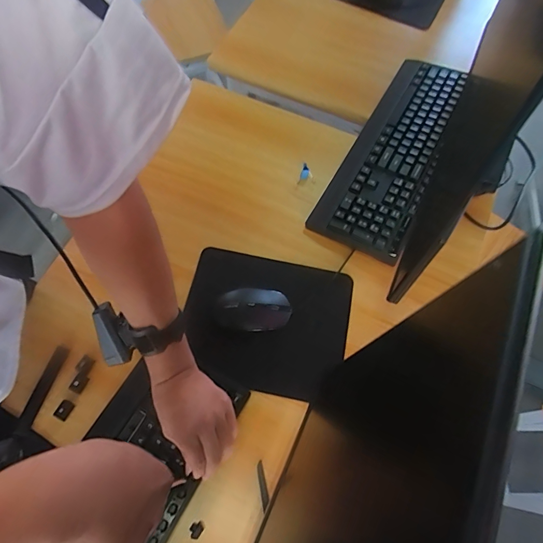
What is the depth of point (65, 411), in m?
0.51
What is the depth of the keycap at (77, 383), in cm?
52.0
